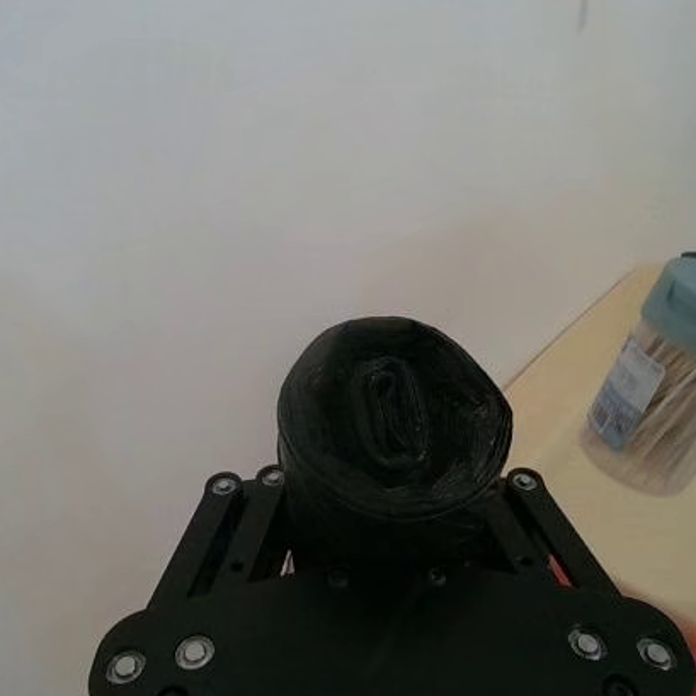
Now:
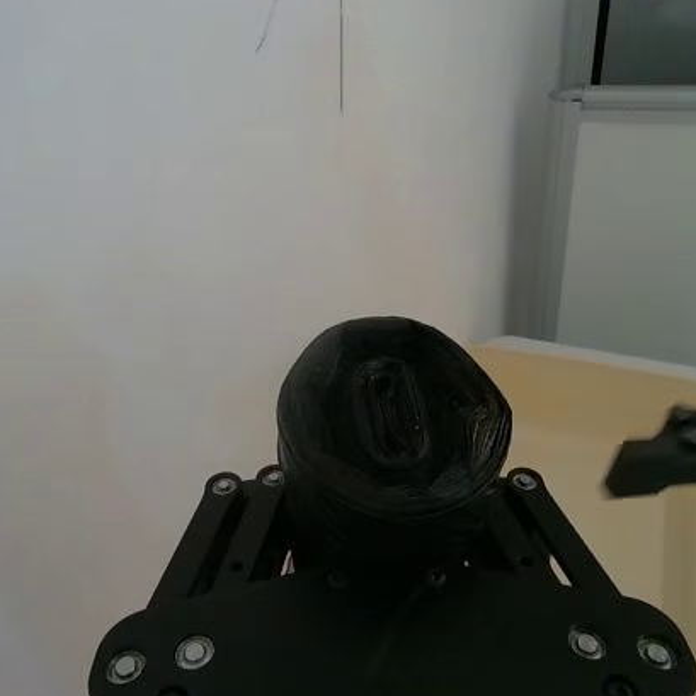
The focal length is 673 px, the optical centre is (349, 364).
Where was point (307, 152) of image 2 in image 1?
[535, 75]
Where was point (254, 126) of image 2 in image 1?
[490, 54]
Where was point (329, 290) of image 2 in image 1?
[546, 196]
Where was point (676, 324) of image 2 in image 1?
out of view
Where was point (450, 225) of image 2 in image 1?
[685, 151]
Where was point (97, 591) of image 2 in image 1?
hidden
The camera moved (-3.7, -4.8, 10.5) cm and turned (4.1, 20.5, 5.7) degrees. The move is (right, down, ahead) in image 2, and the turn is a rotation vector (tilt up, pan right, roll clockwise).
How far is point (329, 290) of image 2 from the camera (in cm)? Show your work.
In image 1: (546, 196)
Lens distortion: small
With the camera's turn undone = (546, 196) rotated by (-4.1, -20.5, -5.7) degrees = (285, 245)
Shift in y = 245 − 290 = -45 px
Pixels from centre = 245 − 364 = -119 px
Depth = (focal length × move down − pixels from centre × move ahead) / shift = (673 × (-4.8) − (-119) × 10.5) / (-45) = (-3230.4 − (-1249.5)) / (-45) = -1980.9 / (-45) = 44.0 cm
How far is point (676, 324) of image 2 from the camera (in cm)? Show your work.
In image 1: out of view, so can't triangulate
Depth by eye ≈ 87.7 cm
